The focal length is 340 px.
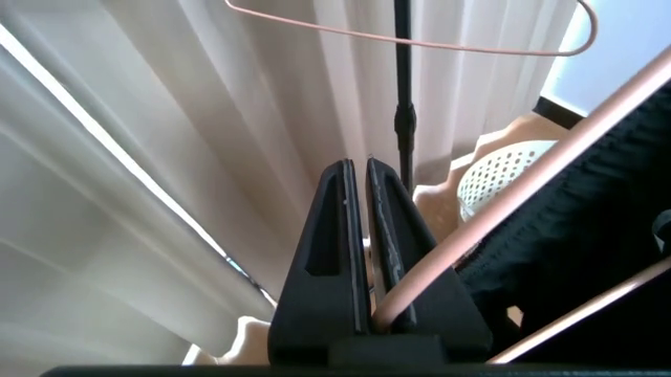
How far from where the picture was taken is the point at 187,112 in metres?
0.639

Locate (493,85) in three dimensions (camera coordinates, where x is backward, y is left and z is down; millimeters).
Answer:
(-1144, -541, -353)

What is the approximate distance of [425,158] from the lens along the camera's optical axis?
1.191 meters

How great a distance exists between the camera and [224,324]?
1098 millimetres

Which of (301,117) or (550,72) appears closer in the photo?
(301,117)

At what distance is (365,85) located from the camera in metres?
0.831

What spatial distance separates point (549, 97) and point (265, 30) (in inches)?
54.29

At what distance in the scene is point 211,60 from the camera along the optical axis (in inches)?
22.52

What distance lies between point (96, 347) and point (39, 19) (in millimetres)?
729

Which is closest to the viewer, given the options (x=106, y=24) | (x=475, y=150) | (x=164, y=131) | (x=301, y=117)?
(x=106, y=24)

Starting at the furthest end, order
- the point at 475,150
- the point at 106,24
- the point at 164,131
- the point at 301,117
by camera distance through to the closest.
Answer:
the point at 475,150 > the point at 301,117 > the point at 164,131 > the point at 106,24

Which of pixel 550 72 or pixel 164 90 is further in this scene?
pixel 550 72

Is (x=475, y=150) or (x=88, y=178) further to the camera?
(x=475, y=150)

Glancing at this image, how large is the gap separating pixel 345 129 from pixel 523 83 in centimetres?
86.5

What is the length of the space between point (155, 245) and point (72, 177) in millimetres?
248

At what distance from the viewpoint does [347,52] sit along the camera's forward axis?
0.724m

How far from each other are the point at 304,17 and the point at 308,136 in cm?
29.2

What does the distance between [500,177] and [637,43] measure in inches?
24.19

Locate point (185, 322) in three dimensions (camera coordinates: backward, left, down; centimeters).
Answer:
(-95.1, 41.6, 37.3)

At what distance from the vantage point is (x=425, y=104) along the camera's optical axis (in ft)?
3.245

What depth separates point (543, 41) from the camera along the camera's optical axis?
46.17 inches

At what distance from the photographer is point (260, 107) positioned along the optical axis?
0.700 metres

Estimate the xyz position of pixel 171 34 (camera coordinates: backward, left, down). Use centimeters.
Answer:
(-51.6, 24.7, -23.8)
